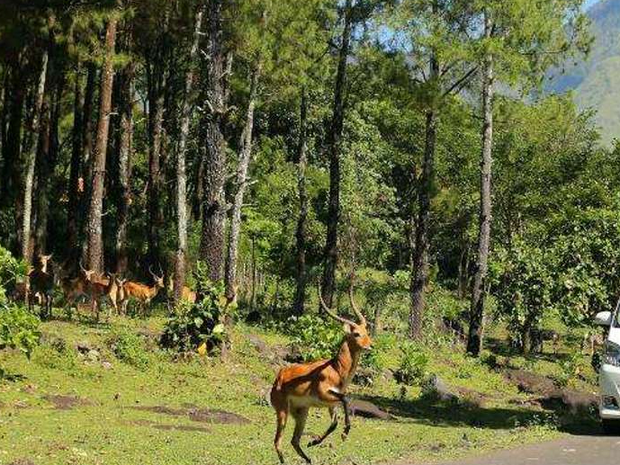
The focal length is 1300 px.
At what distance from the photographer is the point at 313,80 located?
42441mm

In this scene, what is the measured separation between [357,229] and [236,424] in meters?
38.0

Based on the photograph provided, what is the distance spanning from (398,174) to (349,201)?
66.1 ft

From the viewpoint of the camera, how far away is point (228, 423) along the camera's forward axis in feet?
62.1

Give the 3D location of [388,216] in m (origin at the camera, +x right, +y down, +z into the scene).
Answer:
(4.24, -0.87, 70.53)

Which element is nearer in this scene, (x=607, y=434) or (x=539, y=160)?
(x=607, y=434)

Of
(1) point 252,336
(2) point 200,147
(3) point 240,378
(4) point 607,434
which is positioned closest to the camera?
(4) point 607,434

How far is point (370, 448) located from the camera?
15.7m

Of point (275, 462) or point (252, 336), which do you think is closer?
point (275, 462)

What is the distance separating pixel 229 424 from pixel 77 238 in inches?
1093

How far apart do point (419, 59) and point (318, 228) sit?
68.4 ft

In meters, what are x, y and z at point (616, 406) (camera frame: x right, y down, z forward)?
(3.78, 2.16, 15.94)

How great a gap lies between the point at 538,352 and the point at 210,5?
94.7 feet

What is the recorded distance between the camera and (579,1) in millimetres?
38378

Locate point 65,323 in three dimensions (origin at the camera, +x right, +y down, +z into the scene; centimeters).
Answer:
(-505, 187, 2769)

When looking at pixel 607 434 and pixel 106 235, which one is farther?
pixel 106 235

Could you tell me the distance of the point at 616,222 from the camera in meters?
44.8

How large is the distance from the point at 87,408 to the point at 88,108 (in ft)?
75.2

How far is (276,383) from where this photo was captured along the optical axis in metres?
13.7

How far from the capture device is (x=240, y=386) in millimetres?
22156

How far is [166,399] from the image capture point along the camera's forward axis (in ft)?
65.9

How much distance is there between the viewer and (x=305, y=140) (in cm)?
4934

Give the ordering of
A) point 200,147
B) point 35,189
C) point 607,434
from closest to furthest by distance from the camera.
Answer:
point 607,434 → point 35,189 → point 200,147
